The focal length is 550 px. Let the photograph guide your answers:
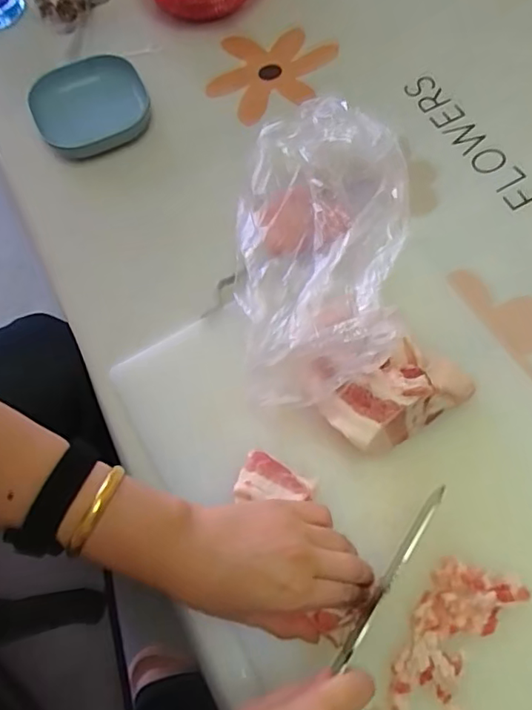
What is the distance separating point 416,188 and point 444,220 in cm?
4.7

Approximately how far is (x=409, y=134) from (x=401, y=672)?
553 mm

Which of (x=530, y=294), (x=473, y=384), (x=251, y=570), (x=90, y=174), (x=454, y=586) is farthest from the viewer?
(x=90, y=174)

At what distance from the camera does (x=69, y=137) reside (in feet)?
2.041

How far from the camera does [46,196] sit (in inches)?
27.44

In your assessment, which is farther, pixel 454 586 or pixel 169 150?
pixel 169 150

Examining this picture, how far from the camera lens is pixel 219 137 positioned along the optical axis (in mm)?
665

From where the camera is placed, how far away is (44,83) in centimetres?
66.3

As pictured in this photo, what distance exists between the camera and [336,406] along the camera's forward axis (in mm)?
439

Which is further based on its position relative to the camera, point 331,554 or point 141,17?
point 141,17

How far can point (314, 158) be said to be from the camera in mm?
488

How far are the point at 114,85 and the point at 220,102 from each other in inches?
5.12

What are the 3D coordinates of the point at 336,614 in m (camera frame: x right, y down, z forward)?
(0.051, 0.185, 0.405)

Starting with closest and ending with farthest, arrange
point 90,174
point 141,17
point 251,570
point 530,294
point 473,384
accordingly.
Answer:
point 251,570, point 473,384, point 530,294, point 90,174, point 141,17

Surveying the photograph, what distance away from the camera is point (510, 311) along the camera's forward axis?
53.2cm

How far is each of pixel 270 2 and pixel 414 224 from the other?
1.436 feet

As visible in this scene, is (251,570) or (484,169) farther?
(484,169)

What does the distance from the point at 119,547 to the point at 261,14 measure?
740mm

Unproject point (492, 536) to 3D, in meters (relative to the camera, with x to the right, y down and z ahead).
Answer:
(0.174, 0.139, 0.432)

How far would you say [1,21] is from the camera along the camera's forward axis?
2.431ft

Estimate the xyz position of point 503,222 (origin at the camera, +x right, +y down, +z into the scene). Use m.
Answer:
(0.252, -0.140, 0.580)

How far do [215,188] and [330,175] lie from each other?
21.9 cm

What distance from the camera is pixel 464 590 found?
1.377 ft
